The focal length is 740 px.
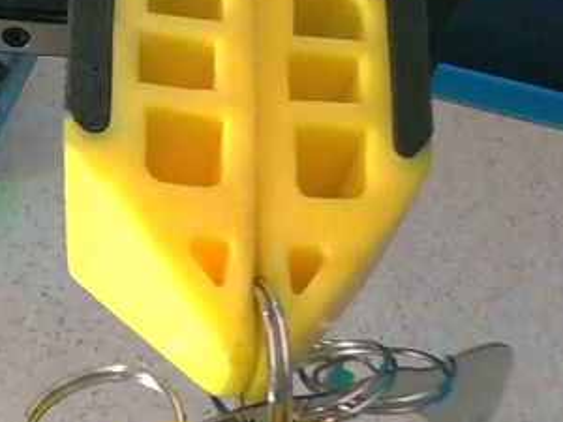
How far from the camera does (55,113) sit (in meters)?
0.547

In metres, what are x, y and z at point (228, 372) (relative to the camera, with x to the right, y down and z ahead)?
(-0.007, 0.020, 0.092)

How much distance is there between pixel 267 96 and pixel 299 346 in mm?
33

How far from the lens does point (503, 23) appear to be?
71.4 centimetres

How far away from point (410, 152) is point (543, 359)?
1.478ft

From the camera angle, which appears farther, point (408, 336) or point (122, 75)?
point (408, 336)

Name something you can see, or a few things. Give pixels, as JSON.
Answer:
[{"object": "key blade", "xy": [481, 385]}]

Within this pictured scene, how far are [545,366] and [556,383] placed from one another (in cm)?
1.3

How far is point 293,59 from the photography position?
10.3 centimetres

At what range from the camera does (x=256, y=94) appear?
0.328ft

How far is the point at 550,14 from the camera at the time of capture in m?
0.703

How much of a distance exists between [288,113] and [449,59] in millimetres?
683

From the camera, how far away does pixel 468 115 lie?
682 millimetres

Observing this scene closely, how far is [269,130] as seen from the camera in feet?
0.324

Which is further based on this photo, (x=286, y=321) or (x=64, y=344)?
(x=64, y=344)

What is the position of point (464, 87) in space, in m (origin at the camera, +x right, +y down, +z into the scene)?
(0.175, -0.119, 0.714)

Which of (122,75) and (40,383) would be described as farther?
(40,383)

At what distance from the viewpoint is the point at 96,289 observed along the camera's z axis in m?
0.107
